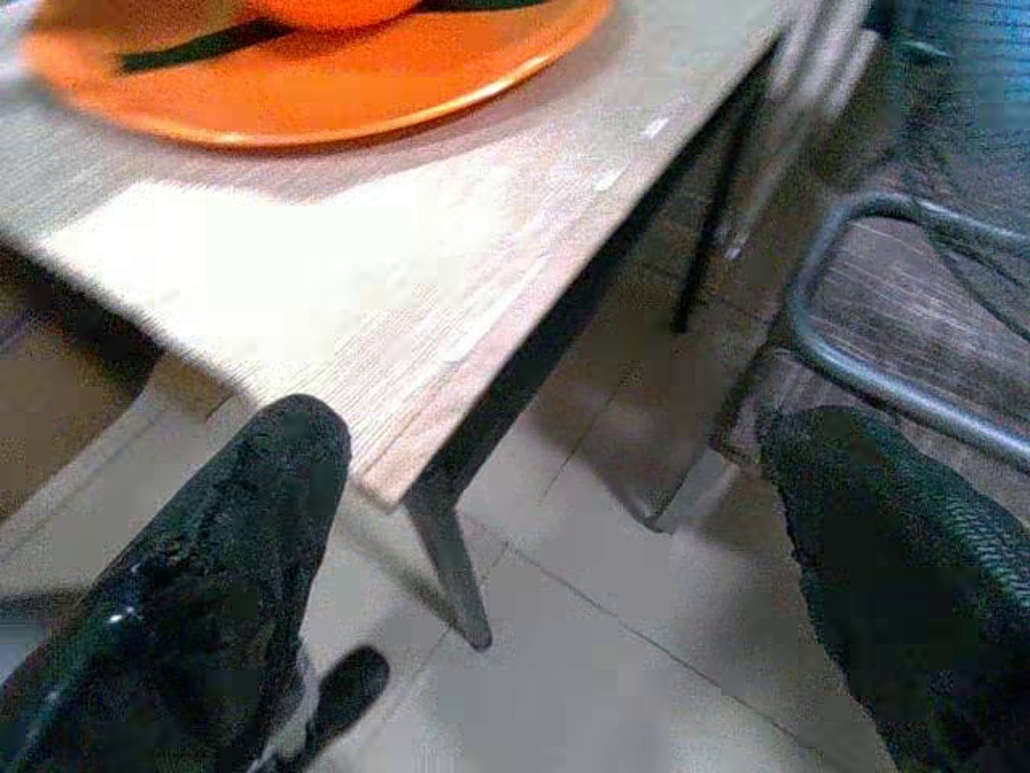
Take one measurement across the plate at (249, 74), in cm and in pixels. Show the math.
True size ≈ 17.7 cm
Edge pixels: (39, 74), (530, 74)
Apparent size = 530 - 39 = 491 px
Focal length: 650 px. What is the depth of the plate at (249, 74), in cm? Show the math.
Depth = focal length × true size / apparent size = 650 × 17.7 / 491 = 23.4 cm
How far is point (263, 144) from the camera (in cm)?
22.1
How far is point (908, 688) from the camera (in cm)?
7.0
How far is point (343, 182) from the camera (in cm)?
22.5
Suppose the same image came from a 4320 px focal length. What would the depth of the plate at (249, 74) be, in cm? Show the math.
Depth = focal length × true size / apparent size = 4320 × 17.7 / 491 = 155.7 cm
